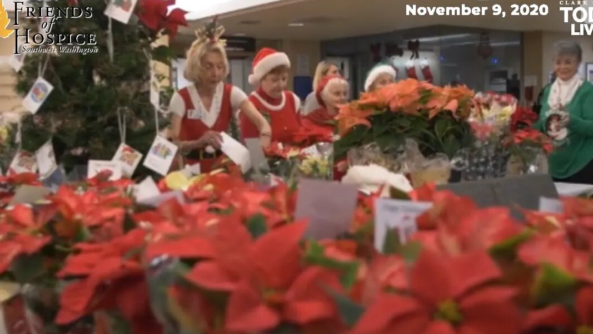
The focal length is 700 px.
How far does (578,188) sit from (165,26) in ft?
7.16

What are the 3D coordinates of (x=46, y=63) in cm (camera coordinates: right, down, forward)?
(-72, -30, 202)

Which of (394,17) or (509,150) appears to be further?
(394,17)

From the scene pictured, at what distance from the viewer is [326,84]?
15.8 feet

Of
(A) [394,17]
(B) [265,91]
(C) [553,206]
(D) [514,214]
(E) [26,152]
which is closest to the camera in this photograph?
(C) [553,206]

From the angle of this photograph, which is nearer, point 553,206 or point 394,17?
point 553,206

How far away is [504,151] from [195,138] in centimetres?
147

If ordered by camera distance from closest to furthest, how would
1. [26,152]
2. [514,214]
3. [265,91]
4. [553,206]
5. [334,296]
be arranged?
1. [334,296]
2. [553,206]
3. [514,214]
4. [26,152]
5. [265,91]

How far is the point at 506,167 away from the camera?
111 inches

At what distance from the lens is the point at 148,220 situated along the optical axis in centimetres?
98

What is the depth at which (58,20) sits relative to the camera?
6.67ft

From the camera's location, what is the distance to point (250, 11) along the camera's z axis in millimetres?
8496

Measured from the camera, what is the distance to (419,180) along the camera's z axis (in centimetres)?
228

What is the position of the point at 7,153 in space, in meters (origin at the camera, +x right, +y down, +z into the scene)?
(-1.03, -0.05, 2.49)

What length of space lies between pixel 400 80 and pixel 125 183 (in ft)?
4.12

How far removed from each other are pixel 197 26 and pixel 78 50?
7.24m

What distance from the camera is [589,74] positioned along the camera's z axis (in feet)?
37.6

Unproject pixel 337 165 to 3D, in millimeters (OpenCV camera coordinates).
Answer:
(147, -5, 2521)

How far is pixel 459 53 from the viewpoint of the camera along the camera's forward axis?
1137cm

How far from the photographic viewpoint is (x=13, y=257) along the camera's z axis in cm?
101

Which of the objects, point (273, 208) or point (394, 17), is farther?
point (394, 17)

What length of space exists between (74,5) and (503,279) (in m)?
1.74

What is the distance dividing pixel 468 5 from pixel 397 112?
6.54 meters
